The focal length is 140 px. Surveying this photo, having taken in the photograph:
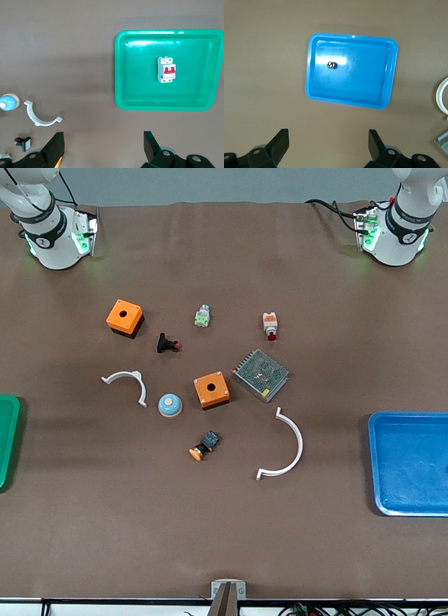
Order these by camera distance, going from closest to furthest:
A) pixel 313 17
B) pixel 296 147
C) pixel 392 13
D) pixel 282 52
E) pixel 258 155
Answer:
pixel 258 155, pixel 392 13, pixel 313 17, pixel 282 52, pixel 296 147

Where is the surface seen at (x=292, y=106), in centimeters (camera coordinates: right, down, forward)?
(-19.8, 9.5, 60.1)

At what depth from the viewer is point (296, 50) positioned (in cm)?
56.7

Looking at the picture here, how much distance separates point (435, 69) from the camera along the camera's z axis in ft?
1.64

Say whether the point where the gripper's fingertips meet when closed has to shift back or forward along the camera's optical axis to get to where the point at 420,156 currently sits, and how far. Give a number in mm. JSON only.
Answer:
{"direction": "back", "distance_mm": 67}

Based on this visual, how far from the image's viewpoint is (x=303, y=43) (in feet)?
1.83

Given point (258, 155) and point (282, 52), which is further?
point (282, 52)

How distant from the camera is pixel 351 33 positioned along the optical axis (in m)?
0.53

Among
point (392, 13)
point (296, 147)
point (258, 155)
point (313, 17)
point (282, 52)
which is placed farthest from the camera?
point (296, 147)

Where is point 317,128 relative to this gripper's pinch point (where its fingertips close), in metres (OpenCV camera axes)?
(-0.074, 0.126, 0.431)

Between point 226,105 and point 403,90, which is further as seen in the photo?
point 226,105

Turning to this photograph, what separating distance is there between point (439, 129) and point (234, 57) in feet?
3.01

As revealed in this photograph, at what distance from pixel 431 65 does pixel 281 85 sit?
1.996ft

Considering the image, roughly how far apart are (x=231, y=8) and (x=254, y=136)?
583 millimetres

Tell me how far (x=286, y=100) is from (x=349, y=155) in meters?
0.36

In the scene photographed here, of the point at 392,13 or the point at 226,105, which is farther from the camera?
the point at 226,105

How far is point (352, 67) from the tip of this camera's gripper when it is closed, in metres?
0.41

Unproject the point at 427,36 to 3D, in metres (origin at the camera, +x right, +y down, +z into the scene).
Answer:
(0.330, -0.177, 0.490)

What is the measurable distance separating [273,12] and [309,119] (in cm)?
47.8

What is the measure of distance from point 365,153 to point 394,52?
42.9cm

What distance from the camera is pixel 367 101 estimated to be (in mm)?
543

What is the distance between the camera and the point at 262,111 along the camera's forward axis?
0.62m

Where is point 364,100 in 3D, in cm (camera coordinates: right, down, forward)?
(10.9, 6.1, 54.7)

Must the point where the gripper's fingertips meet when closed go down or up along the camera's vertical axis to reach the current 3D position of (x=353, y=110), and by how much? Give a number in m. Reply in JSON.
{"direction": "down", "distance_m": 0.043}

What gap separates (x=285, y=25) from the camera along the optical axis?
1.839ft

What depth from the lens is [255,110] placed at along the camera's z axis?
0.63 m

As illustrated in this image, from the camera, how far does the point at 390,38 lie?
0.48 m
